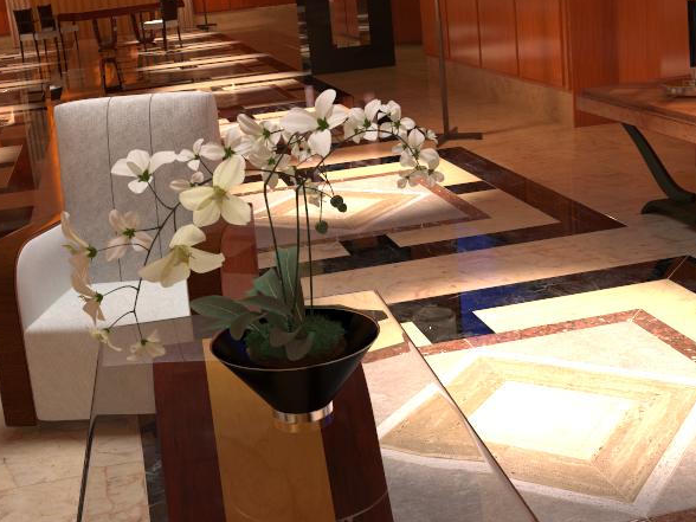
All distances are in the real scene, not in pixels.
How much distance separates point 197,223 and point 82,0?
2121 cm

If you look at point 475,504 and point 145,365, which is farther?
point 145,365

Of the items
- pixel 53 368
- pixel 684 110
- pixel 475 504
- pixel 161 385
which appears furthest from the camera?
pixel 684 110

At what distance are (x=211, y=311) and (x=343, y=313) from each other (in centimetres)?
29

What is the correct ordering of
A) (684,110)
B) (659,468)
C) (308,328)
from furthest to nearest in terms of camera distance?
(684,110), (659,468), (308,328)

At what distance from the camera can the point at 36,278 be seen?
322 centimetres

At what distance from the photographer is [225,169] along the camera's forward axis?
1861 mm

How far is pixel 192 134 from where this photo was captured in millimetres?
3388

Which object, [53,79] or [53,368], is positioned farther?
[53,79]

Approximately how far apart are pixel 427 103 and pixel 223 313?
7.07m

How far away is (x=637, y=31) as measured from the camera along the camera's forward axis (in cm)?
687

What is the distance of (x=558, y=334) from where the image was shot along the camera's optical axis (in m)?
3.70

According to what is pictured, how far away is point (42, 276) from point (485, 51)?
5.97m

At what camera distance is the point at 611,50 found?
7.20 metres

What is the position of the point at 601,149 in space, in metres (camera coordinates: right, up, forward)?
(1.57, 0.69, 6.52)

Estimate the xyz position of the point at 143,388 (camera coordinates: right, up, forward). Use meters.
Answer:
(-0.44, -0.28, 2.29)

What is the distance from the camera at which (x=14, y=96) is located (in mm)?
12483

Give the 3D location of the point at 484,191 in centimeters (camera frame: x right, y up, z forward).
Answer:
(75, 39, 577)

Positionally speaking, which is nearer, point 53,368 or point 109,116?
point 53,368

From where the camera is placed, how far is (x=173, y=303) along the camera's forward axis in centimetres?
321

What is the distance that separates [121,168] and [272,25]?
18914mm

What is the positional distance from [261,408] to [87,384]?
1194 mm

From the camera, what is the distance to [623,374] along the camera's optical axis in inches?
132
